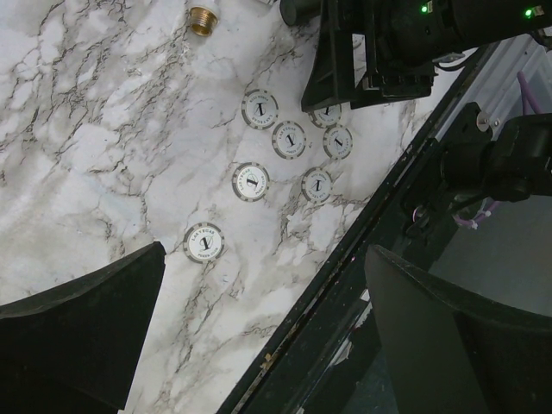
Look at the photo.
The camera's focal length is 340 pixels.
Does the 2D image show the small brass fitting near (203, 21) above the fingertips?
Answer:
yes
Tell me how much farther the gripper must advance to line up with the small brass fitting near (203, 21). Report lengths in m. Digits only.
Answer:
0.230
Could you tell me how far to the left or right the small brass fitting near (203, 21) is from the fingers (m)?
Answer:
0.058 left
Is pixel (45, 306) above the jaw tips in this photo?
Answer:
no
